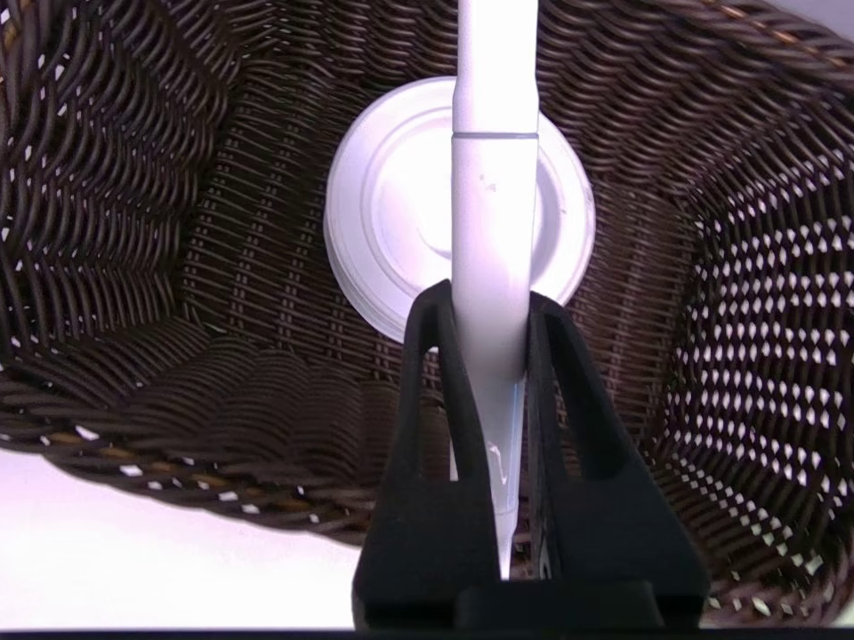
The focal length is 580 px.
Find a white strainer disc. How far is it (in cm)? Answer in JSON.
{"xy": [389, 212], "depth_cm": 22.6}
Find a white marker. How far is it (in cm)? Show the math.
Position in the image: (493, 222)
Opposite edges: (452, 287), (530, 288)
Apparent size = √((530 − 452)² + (288 − 287)²) = 78 px
Physical size ≈ 1.5 cm
Distance = focal length × physical size ÷ apparent size = 580 × 1.5 ÷ 78 = 11.2 cm
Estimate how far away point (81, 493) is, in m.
0.229
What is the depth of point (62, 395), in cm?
14.9
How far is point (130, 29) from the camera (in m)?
0.179
